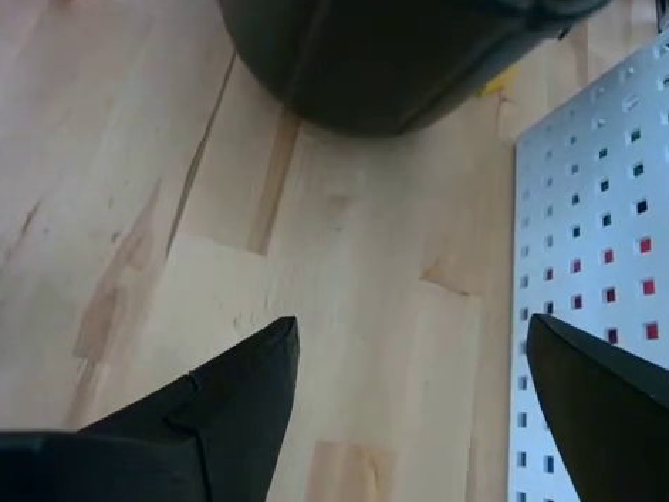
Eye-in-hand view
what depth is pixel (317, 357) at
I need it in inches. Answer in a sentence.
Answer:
Pixel (317, 357) sits 9.1 inches from the camera.
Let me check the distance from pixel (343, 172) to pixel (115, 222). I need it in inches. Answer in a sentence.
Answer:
As the crow flies, pixel (343, 172) to pixel (115, 222) is 4.6 inches.
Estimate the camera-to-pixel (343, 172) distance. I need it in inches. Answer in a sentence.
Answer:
From the lens, pixel (343, 172) is about 10.4 inches away.
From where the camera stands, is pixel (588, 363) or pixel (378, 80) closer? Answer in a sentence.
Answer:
Of pixel (588, 363) and pixel (378, 80), nearest the camera position is pixel (588, 363).
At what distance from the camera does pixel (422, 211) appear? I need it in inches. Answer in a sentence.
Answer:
Pixel (422, 211) lies at roughly 10.8 inches from the camera.
